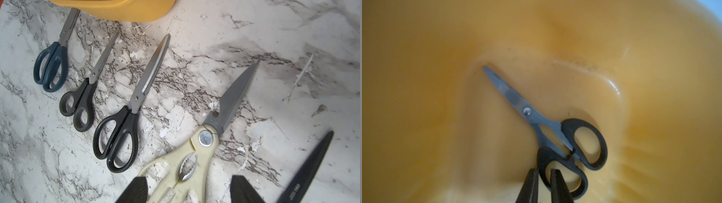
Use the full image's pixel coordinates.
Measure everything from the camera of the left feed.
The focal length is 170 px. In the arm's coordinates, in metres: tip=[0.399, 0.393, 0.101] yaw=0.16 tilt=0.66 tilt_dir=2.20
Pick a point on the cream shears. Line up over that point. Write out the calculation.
Cream shears: pixel (204, 138)
Going straight down, the gripper lands at: (208, 155)
Gap right in the image ≈ -0.004 m
Gap up in the image ≈ 0.016 m
Image right, in the arm's axes = (cos(yaw), sin(yaw)) = (cos(0.16), sin(0.16)) = (0.987, 0.159)
Image up, in the arm's axes = (-sin(yaw), cos(yaw)) = (-0.159, 0.987)
Move = gap right × image right + gap up × image up = -0.004 × (0.987, 0.159) + 0.016 × (-0.159, 0.987) = (-0.006, 0.015) m
New position = tip + move = (0.399, 0.393) + (-0.006, 0.015) = (0.393, 0.408) m
Length of the move = √((-0.006)² + 0.015²) = 0.016 m
Lined up already (within 0.02 m)? 0.016 < 0.02, so yes
